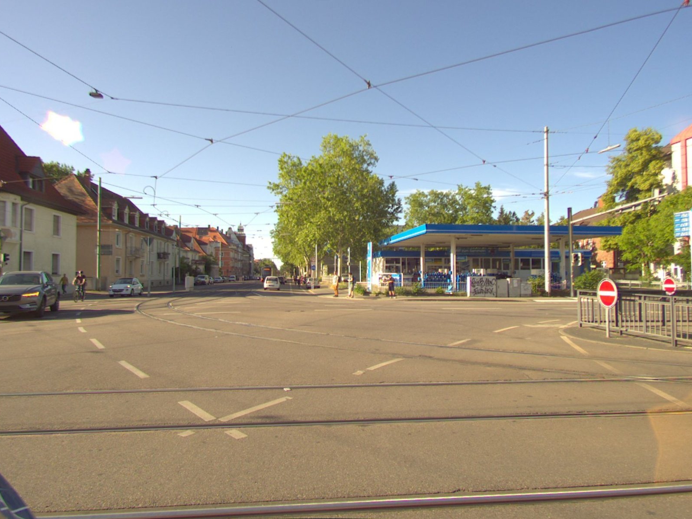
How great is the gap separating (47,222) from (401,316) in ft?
109

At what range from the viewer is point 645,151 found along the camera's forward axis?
56.3 metres

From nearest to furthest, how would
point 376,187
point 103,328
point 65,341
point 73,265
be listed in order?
point 65,341
point 103,328
point 73,265
point 376,187

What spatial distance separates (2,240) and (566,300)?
3985 cm

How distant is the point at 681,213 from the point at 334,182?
3331cm

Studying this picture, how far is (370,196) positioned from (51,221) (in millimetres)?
30779

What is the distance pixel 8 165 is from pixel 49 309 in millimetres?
24076

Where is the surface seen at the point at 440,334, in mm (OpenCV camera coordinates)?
(2403, 1868, 11200)

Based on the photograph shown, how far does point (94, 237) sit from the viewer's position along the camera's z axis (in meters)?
47.3

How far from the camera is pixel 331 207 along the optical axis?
46201 millimetres

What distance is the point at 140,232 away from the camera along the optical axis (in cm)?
6058

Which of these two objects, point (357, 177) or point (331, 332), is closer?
point (331, 332)

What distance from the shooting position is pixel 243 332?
38.3ft

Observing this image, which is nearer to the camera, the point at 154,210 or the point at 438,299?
the point at 154,210

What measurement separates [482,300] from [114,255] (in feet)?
134

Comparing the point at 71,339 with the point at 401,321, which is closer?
the point at 71,339

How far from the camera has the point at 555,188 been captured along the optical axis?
31660 mm

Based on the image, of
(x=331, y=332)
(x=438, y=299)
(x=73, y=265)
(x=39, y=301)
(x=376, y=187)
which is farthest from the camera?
(x=376, y=187)

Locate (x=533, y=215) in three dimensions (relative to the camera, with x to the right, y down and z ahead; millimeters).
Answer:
(30108, -6942, 70966)

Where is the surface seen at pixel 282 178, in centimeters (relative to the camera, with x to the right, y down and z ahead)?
(-754, -934, 5108)

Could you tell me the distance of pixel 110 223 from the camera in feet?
162

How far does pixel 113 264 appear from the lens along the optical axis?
4884 cm

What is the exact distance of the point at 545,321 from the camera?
47.2ft
